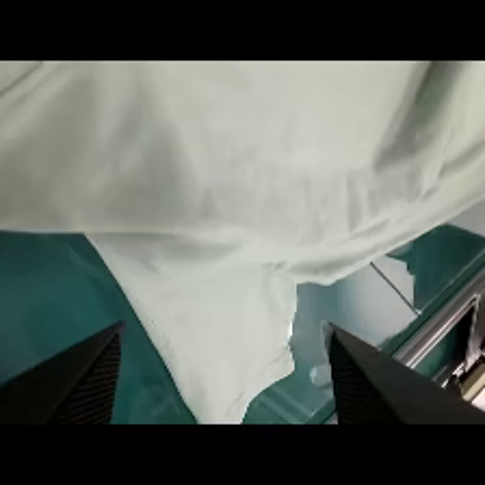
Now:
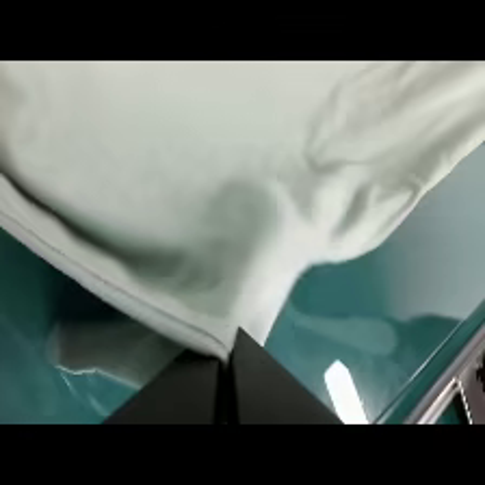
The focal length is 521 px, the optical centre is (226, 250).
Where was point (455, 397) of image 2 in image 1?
[470, 310]
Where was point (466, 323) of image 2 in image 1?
out of view
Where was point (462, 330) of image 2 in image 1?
out of view
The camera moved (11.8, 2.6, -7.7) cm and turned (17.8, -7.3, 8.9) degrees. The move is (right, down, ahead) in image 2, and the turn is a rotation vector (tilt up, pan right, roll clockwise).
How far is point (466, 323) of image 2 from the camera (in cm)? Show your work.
In image 1: out of view, so can't triangulate
Estimated depth ~ 63.0 cm
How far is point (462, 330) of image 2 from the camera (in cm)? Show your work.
In image 1: out of view, so can't triangulate
Estimated depth ~ 62.6 cm
